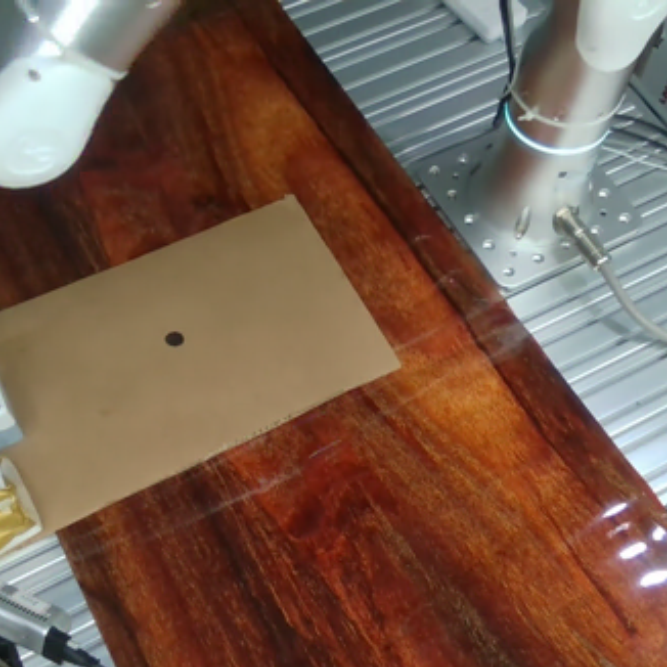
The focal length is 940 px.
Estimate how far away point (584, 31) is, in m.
0.92
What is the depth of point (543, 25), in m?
0.98
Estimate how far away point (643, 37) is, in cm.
95.1
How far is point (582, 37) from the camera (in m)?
0.93
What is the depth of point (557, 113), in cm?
103.0
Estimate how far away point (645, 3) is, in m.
0.90
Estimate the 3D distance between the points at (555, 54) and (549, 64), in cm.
1.6
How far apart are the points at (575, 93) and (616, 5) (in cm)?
12.6
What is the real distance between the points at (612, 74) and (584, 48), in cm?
6.1
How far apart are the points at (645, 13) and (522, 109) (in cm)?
17.8
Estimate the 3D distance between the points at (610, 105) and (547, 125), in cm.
7.0
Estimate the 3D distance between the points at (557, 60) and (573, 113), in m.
0.07
